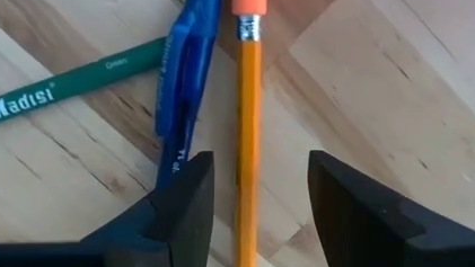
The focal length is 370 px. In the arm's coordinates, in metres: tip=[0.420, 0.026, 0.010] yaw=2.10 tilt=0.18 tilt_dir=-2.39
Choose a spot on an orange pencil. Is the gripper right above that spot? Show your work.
Orange pencil: pixel (247, 125)
Going straight down, the gripper lands at: (265, 153)
Gap right in the picture ≈ -0.006 m
Gap up in the picture ≈ 0.009 m
Picture right, in the arm's axes = (cos(yaw), sin(yaw)) = (cos(2.10), sin(2.10)) = (-0.505, 0.863)
Picture up, in the arm's axes = (-sin(yaw), cos(yaw)) = (-0.863, -0.505)
Move = gap right × picture right + gap up × picture up = -0.006 × (-0.505, 0.863) + 0.009 × (-0.863, -0.505) = (-0.005, -0.010) m
New position = tip + move = (0.420, 0.026) + (-0.005, -0.010) = (0.415, 0.016) m
Length of the move = √((-0.005)² + (-0.010)²) = 0.011 m
Lined up (within 0.02 m)? 0.011 < 0.02, so yes
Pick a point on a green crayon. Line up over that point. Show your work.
Green crayon: pixel (33, 103)
Going straight down, the gripper lands at: (265, 153)
Gap right in the picture ≈ -0.073 m
Gap up in the picture ≈ 0.017 m
Picture right, in the arm's axes = (cos(yaw), sin(yaw)) = (cos(2.10), sin(2.10)) = (-0.505, 0.863)
Picture up, in the arm's axes = (-sin(yaw), cos(yaw)) = (-0.863, -0.505)
Move = gap right × picture right + gap up × picture up = -0.073 × (-0.505, 0.863) + 0.017 × (-0.863, -0.505) = (0.022, -0.072) m
New position = tip + move = (0.420, 0.026) + (0.022, -0.072) = (0.442, -0.046) m
Length of the move = √(0.022² + (-0.072)²) = 0.075 m
Lined up before moving (within 0.02 m)? 0.075 ≥ 0.02, so no
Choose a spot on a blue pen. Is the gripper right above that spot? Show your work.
Blue pen: pixel (185, 69)
Going straight down, the gripper lands at: (265, 153)
Gap right in the picture ≈ -0.026 m
Gap up in the picture ≈ 0.028 m
Picture right, in the arm's axes = (cos(yaw), sin(yaw)) = (cos(2.10), sin(2.10)) = (-0.505, 0.863)
Picture up, in the arm's axes = (-sin(yaw), cos(yaw)) = (-0.863, -0.505)
Move = gap right × picture right + gap up × picture up = -0.026 × (-0.505, 0.863) + 0.028 × (-0.863, -0.505) = (-0.011, -0.037) m
New position = tip + move = (0.420, 0.026) + (-0.011, -0.037) = (0.409, -0.011) m
Length of the move = √((-0.011)² + (-0.037)²) = 0.039 m
Lined up (within 0.02 m)? 0.039 ≥ 0.02, so no
